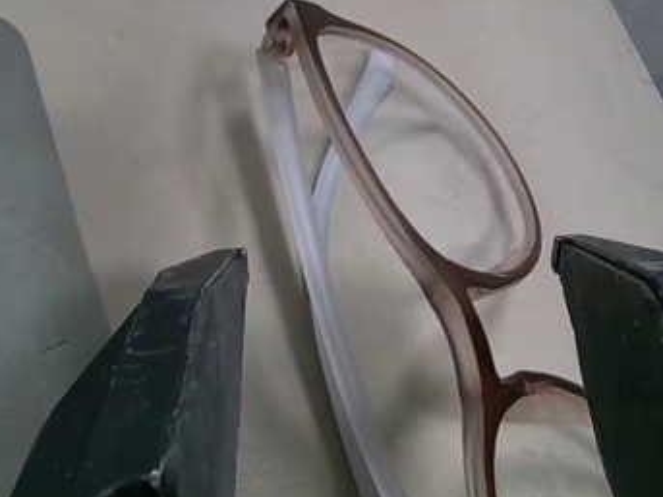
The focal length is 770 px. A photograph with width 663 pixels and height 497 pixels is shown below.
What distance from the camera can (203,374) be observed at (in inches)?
3.24

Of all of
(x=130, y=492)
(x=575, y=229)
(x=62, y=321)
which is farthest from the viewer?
(x=575, y=229)

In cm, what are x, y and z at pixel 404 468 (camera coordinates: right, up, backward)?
(1.1, -3.3, -12.0)

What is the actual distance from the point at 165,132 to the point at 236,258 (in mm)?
33

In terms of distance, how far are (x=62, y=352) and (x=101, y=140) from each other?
4.9cm

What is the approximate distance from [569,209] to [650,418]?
0.233 feet

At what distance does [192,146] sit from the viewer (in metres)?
0.134

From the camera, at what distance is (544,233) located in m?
0.142

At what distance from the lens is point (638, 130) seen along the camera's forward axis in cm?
15.6

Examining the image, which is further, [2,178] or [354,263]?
[354,263]

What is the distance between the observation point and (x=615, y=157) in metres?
0.152

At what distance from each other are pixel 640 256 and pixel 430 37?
0.078 metres

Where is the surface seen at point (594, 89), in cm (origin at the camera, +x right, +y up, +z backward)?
(5.5, 3.3, -15.8)

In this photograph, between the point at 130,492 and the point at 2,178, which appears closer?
the point at 130,492

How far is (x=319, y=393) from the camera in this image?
12.3 centimetres

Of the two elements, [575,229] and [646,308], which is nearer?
[646,308]

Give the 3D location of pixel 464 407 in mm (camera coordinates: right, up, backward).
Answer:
(21, -25, -126)

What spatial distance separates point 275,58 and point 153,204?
3.8cm

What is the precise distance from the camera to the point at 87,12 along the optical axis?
0.140 m

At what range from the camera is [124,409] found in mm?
71

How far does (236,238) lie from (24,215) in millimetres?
37

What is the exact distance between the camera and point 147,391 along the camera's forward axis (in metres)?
0.073

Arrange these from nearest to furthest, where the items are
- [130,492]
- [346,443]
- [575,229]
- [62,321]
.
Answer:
[130,492], [62,321], [346,443], [575,229]
